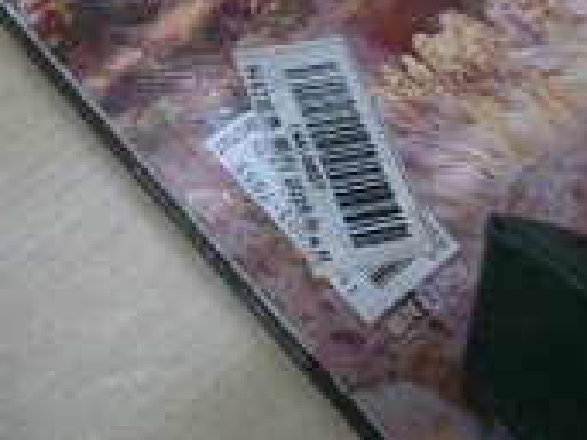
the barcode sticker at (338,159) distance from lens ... 0.118 m
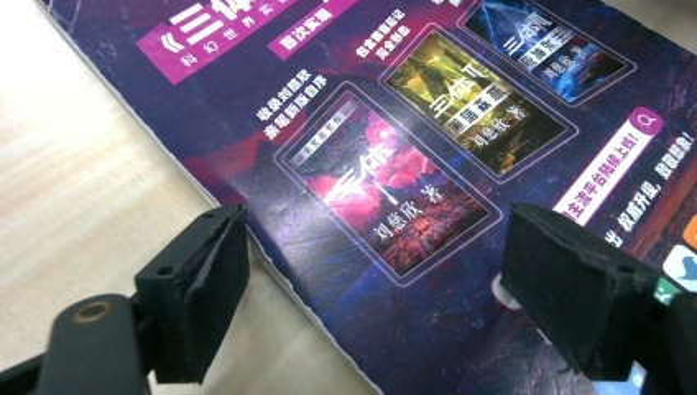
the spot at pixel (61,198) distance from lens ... 0.112 m
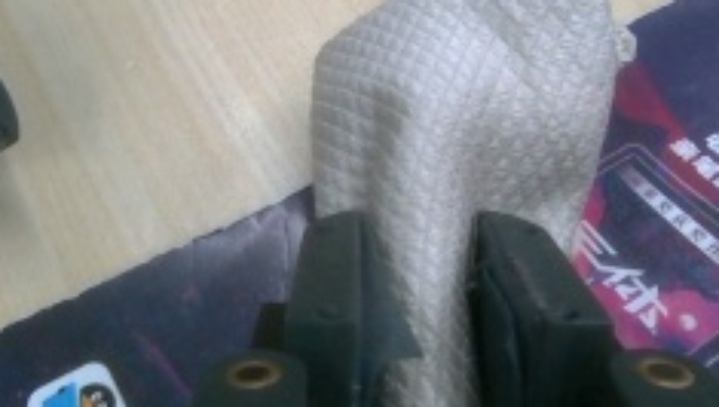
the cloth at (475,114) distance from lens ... 0.089 m
